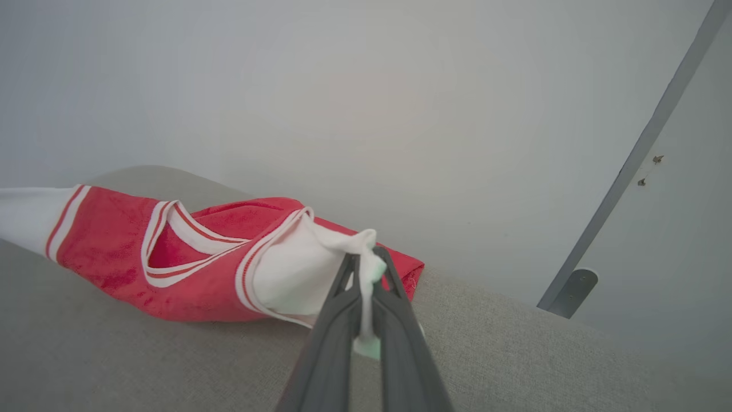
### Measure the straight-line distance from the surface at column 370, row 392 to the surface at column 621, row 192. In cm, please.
45.9

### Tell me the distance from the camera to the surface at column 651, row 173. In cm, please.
37.7

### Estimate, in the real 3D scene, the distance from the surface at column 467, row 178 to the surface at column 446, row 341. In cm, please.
28.1

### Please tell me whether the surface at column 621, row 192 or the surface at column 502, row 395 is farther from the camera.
surface at column 621, row 192

